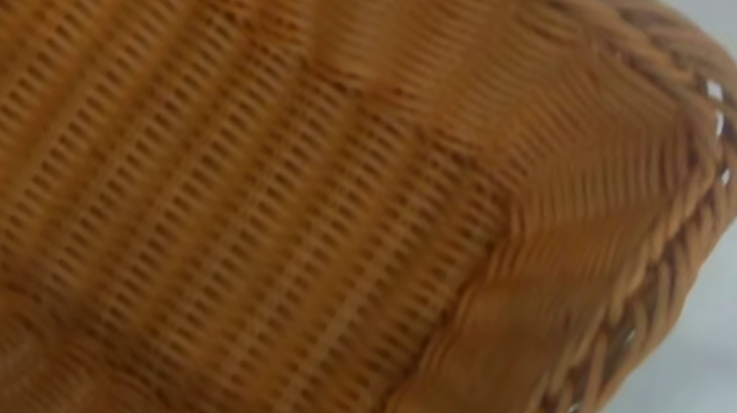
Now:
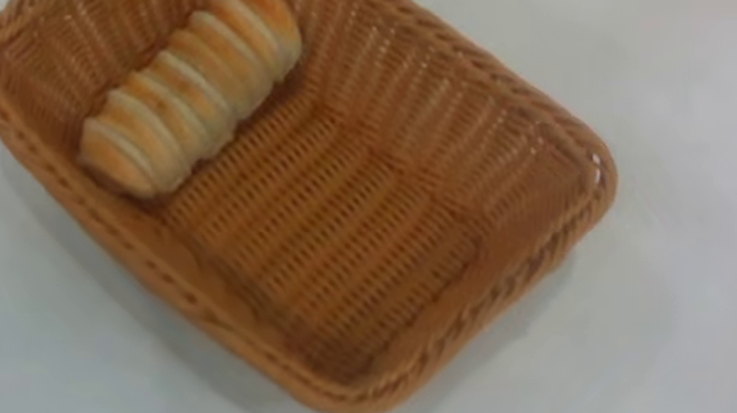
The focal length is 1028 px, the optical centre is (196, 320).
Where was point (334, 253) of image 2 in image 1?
[268, 266]
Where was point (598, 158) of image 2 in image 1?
[718, 88]
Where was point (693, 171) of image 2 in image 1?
out of view
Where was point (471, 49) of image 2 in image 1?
out of view
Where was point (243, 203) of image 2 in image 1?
[107, 205]
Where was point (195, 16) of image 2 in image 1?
out of view
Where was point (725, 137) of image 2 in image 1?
out of view
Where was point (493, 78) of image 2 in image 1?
out of view
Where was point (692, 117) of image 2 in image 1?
out of view
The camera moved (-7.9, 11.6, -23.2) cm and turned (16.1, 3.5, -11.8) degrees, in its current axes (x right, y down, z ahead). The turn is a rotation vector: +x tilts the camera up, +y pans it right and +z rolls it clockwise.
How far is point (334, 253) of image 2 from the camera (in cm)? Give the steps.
Same point in image 1: (268, 266)
Lens distortion: small
Corrected for the turn = (268, 266) rotated by (-16.1, -3.5, 11.8) degrees = (186, 567)
Shift in y = 567 - 253 = 314 px
Pixels from centre = 567 - 320 = 247 px
Depth = (focal length · move down - pixels from centre · move ahead) / shift = (1028 · 11.6 - 247 · (-23.2)) / 314 = (11924.8 - (-5730.4)) / 314 = 17655.2 / 314 = 56.2 cm
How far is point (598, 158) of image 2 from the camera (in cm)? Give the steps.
Same point in image 1: (718, 88)
Lens distortion: small
Corrected for the turn = (718, 88) rotated by (-16.1, -3.5, 11.8) degrees = (643, 482)
Shift in y = 482 - 158 = 324 px
Pixels from centre = 482 - 320 = 162 px
Depth = (focal length · move down - pixels from centre · move ahead) / shift = (1028 · 11.6 - 162 · (-23.2)) / 324 = (11924.8 - (-3758.4)) / 324 = 15683.2 / 324 = 48.4 cm
